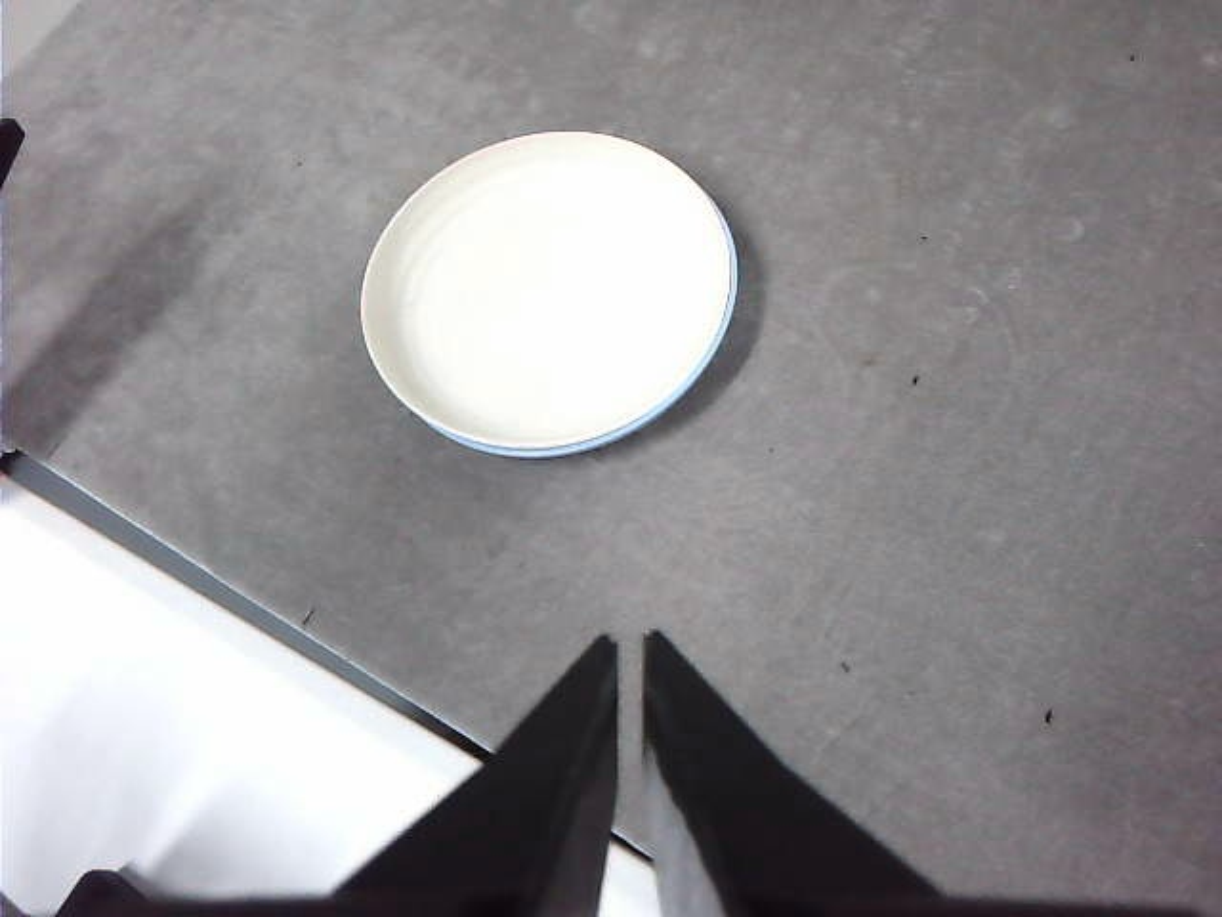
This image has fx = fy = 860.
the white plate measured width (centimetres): 19.6
